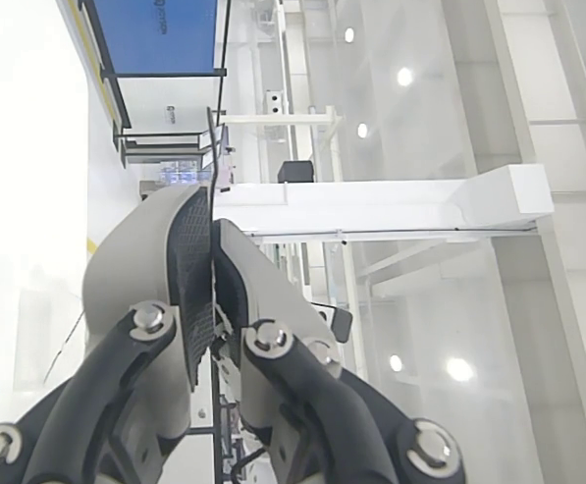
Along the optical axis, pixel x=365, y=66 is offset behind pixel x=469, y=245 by one hundred thirty-one centimetres.
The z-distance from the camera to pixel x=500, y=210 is three hundred seventy-eight centimetres.
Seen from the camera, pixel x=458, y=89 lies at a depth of four hundred forty-two centimetres.
